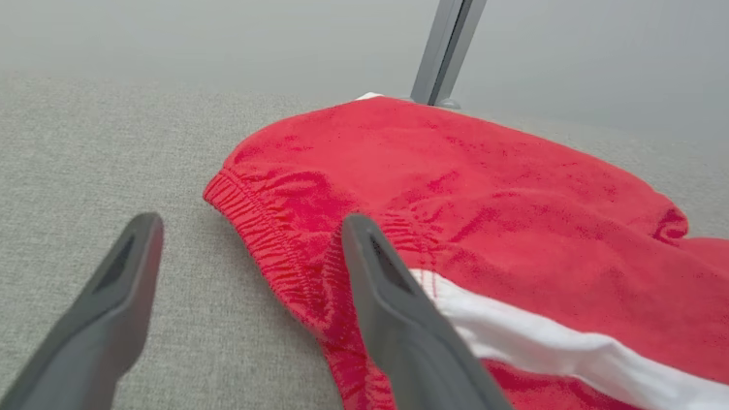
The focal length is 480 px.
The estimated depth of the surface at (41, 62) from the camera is 23.7 inches.
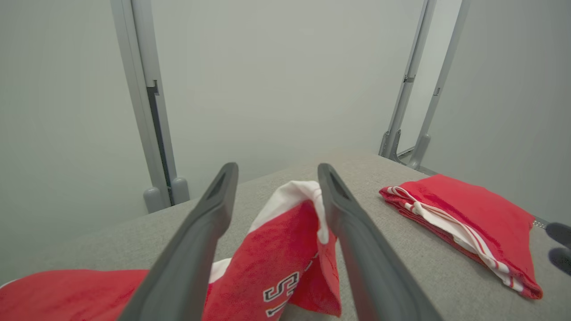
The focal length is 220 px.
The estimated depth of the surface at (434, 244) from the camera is 10.8 inches.
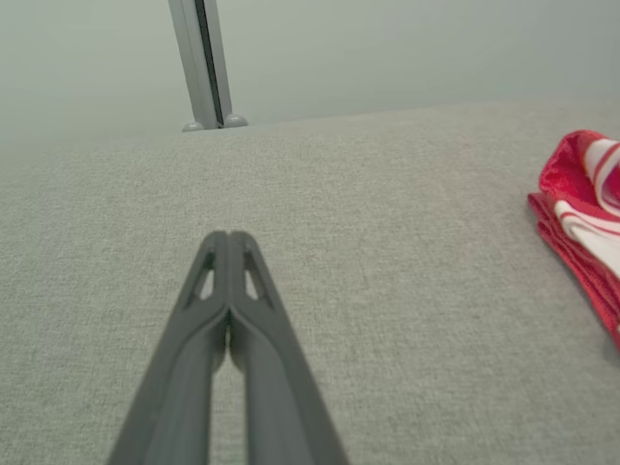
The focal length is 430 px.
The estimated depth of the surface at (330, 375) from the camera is 7.2 inches.
